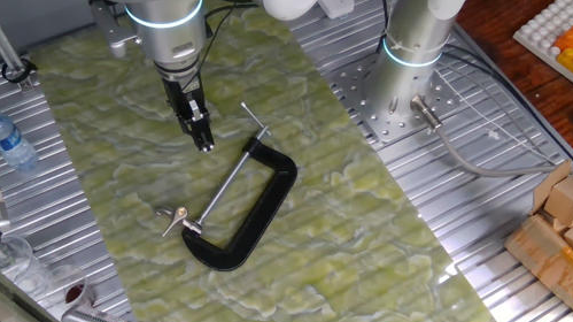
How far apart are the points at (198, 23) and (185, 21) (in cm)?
3.2
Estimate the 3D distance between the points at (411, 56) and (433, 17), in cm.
10.7
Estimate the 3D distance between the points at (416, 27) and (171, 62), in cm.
49.9
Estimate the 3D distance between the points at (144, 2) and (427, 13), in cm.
54.4
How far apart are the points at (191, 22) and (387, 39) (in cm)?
52.1
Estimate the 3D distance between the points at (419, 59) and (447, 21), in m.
0.098
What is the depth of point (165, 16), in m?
0.665
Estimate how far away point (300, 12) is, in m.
0.663
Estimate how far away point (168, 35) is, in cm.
69.4
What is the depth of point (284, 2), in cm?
62.9
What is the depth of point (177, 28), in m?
0.696
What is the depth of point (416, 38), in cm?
102.1
